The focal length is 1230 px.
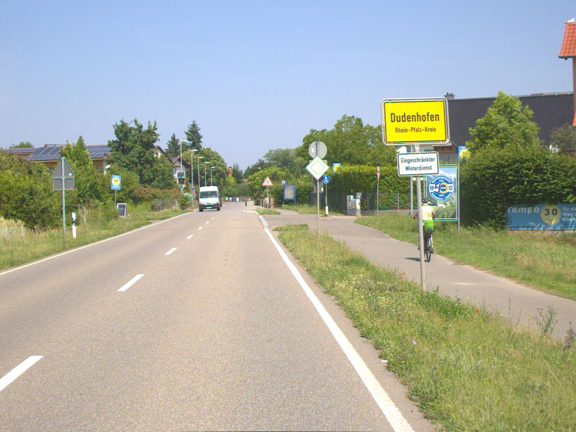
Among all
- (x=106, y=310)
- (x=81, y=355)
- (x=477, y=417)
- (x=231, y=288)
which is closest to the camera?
(x=477, y=417)

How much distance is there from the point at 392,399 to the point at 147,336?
15.5 feet

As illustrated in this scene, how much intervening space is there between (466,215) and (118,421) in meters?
40.3

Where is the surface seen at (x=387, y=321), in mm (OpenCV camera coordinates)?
(1098, 1160, 13626)

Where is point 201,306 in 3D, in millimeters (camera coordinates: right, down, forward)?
(-1193, 1250, 17047)

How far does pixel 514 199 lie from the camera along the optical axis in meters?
47.1

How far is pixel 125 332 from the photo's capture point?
13921mm

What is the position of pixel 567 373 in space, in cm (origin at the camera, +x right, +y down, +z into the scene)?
(250, 140, 1106)

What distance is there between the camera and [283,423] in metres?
8.42

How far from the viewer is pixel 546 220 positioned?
46929 millimetres

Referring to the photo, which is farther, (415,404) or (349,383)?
(349,383)

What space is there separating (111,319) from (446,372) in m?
6.54

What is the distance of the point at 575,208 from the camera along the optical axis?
46.5 m

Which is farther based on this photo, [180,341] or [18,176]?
[18,176]

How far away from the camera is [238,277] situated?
2320 cm

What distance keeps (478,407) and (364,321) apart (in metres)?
6.50

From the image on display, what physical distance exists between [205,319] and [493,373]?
5974mm

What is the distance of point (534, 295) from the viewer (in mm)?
23944

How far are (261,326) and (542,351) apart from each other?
3.52m

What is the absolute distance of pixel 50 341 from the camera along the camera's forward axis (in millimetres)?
13068

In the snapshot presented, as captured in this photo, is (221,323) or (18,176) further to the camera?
(18,176)

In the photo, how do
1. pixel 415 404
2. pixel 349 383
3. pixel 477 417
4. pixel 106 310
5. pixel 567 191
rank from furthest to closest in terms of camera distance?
pixel 567 191
pixel 106 310
pixel 349 383
pixel 415 404
pixel 477 417

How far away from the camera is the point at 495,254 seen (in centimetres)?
3638
